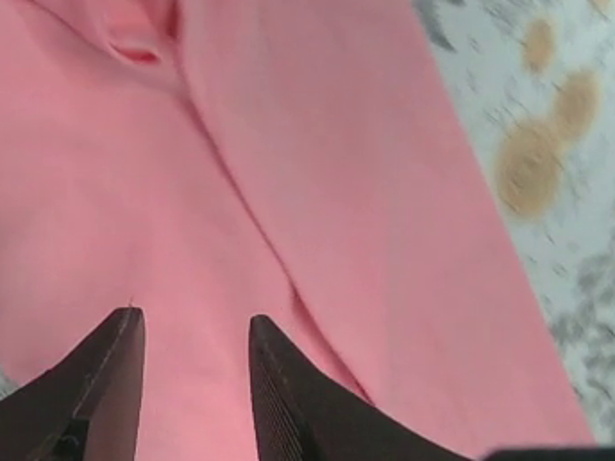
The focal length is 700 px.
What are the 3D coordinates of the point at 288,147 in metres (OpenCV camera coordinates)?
(-0.007, -0.030, 0.261)

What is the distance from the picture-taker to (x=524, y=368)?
14.20 inches

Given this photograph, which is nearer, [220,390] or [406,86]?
[220,390]

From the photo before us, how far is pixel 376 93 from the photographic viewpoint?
0.28 m

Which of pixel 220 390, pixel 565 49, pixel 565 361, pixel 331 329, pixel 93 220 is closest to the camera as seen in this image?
pixel 93 220

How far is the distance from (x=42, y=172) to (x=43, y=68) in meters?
0.03

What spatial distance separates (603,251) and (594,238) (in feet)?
0.04

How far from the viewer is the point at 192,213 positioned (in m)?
0.24

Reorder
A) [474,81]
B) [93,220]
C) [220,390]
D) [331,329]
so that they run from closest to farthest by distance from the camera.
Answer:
[93,220]
[220,390]
[331,329]
[474,81]

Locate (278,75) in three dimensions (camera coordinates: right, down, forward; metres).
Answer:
(-0.011, -0.055, 0.253)

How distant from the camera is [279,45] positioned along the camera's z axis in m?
0.25

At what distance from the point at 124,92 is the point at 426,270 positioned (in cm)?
15.4

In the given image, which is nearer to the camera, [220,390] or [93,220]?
[93,220]

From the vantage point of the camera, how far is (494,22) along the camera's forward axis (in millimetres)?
313

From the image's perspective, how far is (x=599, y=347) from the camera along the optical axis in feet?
1.29

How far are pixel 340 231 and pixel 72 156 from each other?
11.1 centimetres

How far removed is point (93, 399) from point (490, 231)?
0.26 m

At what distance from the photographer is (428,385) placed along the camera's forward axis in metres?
0.32

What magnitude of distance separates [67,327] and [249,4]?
126 millimetres

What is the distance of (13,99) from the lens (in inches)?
7.91

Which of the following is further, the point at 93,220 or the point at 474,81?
the point at 474,81

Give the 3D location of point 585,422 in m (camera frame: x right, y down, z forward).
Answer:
(0.147, 0.103, 0.398)

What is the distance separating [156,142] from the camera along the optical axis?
0.23 metres
